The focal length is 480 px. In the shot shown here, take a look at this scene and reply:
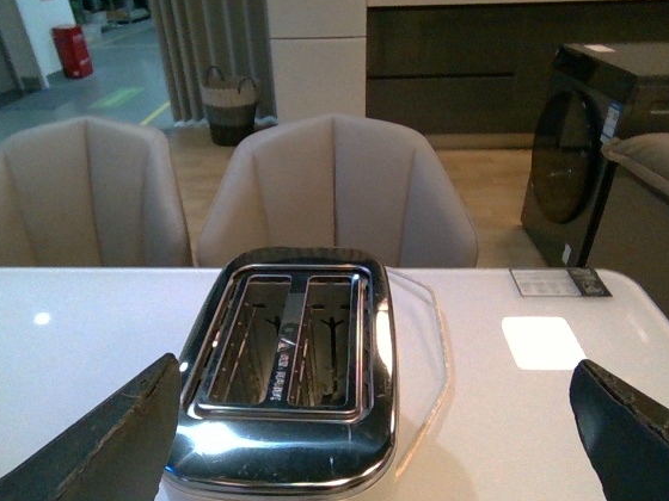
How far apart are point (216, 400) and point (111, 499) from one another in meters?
0.239

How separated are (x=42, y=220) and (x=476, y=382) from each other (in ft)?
2.869

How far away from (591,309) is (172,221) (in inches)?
27.89

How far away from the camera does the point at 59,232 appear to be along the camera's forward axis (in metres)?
0.956

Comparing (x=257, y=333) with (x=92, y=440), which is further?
(x=257, y=333)

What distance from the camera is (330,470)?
0.834ft

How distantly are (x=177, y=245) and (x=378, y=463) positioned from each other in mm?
701

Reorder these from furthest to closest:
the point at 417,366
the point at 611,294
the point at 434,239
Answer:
the point at 434,239 → the point at 611,294 → the point at 417,366

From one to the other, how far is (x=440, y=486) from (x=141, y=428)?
434 millimetres

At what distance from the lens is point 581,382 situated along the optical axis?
0.096m

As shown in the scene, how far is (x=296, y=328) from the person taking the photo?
1.178ft

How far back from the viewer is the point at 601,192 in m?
1.631

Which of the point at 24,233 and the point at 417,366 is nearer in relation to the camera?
the point at 417,366

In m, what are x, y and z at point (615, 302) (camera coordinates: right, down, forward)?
(0.406, 0.075, 0.678)

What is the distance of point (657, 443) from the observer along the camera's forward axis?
0.246 ft

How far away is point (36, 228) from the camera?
94.9 cm

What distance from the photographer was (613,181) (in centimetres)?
157.0

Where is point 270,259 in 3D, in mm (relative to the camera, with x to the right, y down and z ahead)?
(-57, 8, 429)

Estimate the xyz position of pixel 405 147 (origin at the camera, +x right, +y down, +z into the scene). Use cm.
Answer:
(13.1, -19.0, 88.3)

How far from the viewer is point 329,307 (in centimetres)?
42.1

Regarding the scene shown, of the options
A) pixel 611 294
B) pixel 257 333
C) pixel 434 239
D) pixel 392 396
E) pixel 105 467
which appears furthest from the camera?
pixel 434 239

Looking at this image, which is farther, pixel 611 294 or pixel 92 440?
pixel 611 294

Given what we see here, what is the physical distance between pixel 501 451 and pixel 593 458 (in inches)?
17.08
